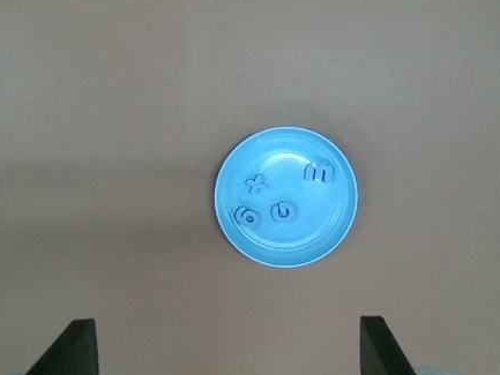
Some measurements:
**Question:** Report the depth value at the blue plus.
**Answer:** Estimated at 63.4cm.

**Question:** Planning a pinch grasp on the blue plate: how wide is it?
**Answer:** It's about 19.7cm across.

